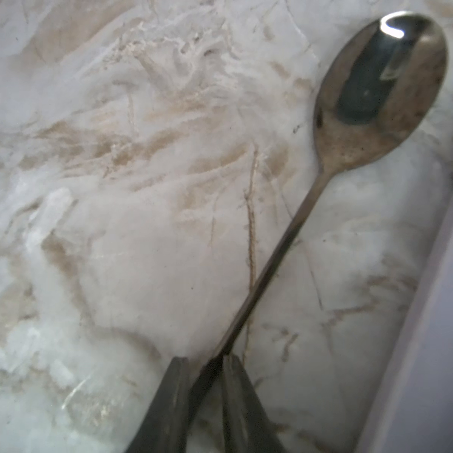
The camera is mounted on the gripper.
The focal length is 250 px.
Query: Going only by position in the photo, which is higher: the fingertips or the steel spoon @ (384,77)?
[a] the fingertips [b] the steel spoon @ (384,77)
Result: [b] the steel spoon @ (384,77)
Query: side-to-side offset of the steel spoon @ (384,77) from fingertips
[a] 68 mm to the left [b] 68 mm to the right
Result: [b] 68 mm to the right
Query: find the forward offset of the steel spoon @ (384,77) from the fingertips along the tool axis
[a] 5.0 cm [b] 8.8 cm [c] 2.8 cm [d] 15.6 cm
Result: [a] 5.0 cm
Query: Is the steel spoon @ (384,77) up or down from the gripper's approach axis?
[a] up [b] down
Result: [a] up
